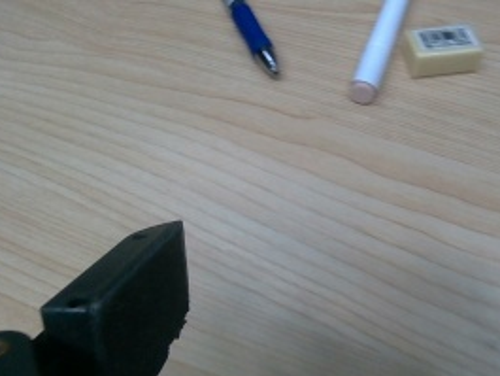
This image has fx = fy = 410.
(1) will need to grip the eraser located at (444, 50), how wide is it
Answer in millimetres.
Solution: 24 millimetres
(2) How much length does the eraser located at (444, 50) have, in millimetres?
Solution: 36 millimetres
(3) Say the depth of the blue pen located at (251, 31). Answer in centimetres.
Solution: 20.4 centimetres
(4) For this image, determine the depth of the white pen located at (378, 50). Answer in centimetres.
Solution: 19.1 centimetres
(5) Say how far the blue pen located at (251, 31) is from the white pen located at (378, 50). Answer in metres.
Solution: 0.064 metres
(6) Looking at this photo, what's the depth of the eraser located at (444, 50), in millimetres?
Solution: 187 millimetres
